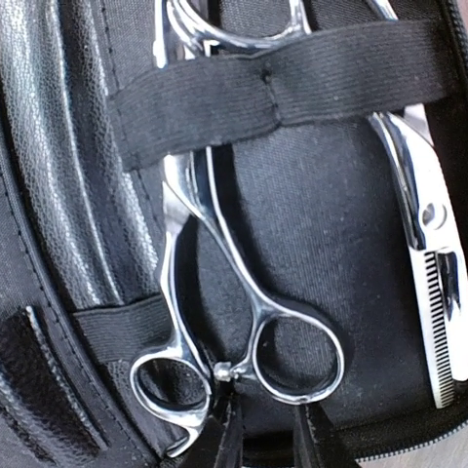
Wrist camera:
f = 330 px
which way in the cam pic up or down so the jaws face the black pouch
up
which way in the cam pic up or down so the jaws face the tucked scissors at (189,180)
up
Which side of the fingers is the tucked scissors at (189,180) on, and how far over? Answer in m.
left by 0.02 meters
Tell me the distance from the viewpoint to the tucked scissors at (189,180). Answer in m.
0.07 meters
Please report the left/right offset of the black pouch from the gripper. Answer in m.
left by 0.05 meters
